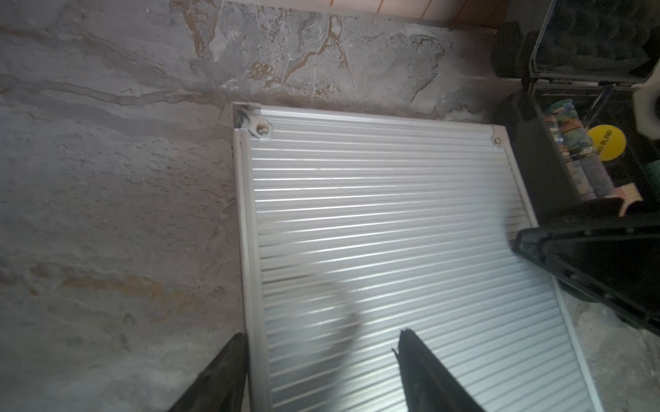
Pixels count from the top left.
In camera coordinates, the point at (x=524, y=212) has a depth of 0.16 m.
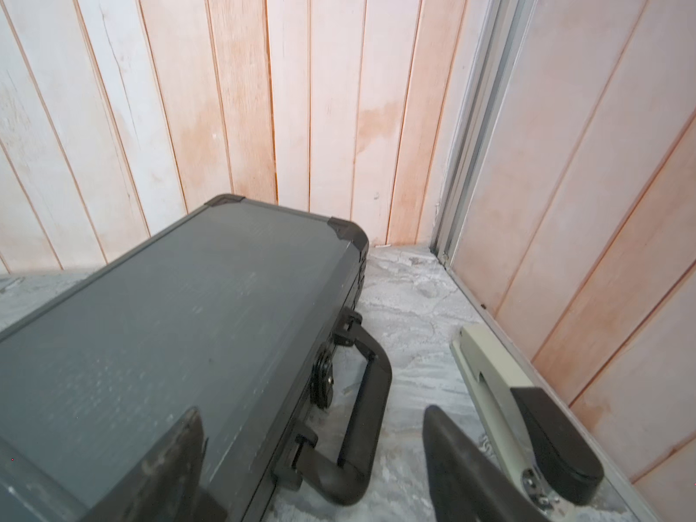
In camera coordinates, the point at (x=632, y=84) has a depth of 0.28 m.
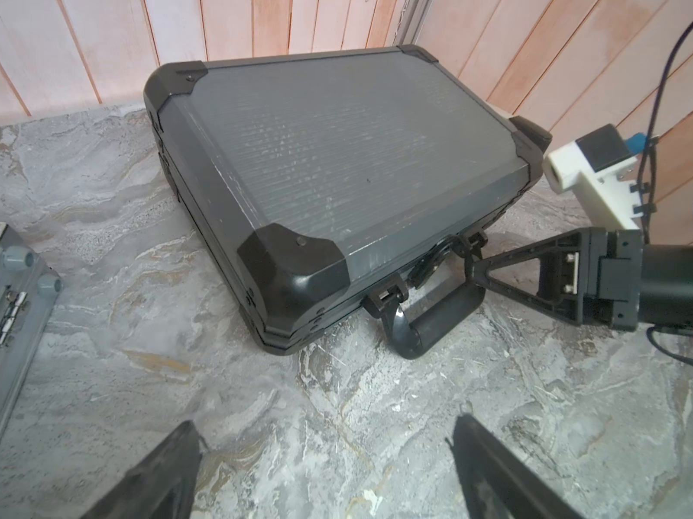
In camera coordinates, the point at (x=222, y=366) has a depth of 0.21 m.
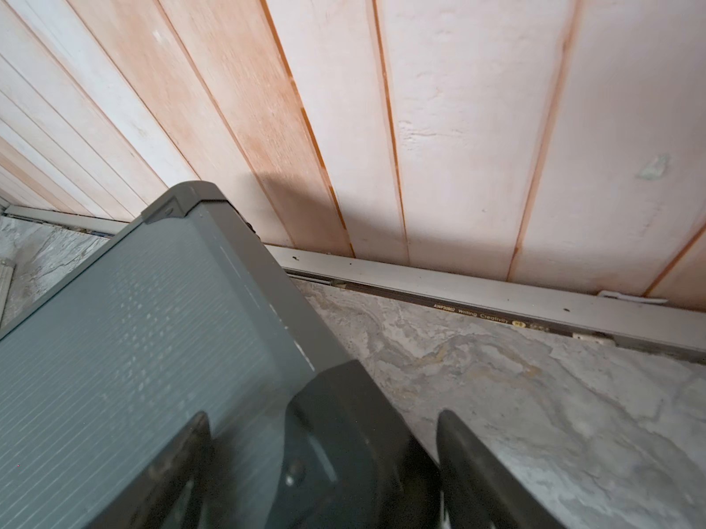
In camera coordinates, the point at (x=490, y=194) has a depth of 0.18 m.
